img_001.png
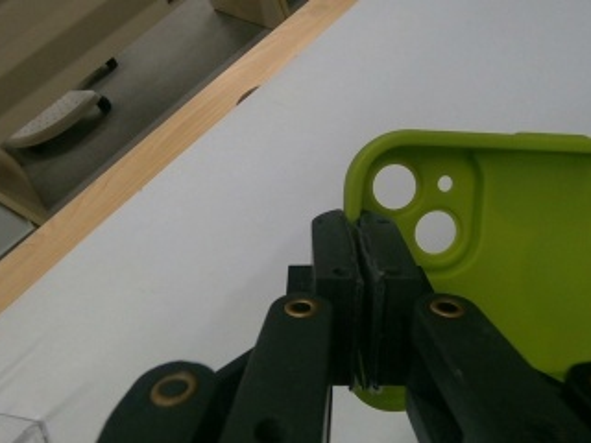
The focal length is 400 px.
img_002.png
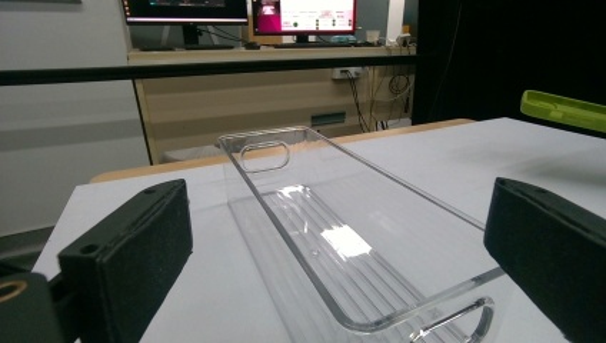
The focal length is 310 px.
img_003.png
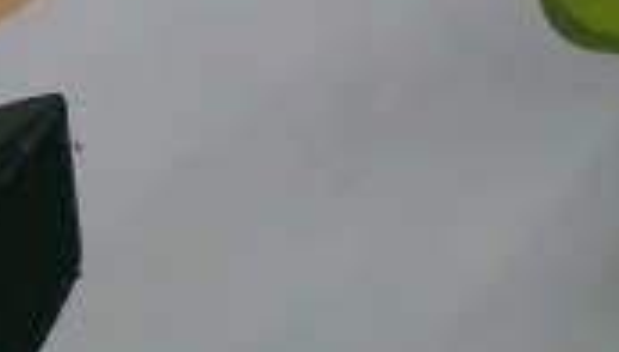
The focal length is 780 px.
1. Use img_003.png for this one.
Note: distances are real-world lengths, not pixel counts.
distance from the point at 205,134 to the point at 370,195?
8.0cm.
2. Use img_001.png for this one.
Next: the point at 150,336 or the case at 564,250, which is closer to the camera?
The case at 564,250.
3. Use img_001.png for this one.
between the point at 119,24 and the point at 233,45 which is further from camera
The point at 233,45.
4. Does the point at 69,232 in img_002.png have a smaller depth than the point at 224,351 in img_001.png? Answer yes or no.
No.
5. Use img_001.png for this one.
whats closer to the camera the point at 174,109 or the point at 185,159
The point at 185,159.
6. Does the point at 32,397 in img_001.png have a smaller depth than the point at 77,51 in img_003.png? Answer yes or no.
Yes.
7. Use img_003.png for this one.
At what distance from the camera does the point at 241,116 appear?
33.7cm.
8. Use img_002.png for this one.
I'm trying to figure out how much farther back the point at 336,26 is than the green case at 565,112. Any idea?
146.2cm.
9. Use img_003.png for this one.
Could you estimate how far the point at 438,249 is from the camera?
28.3cm.
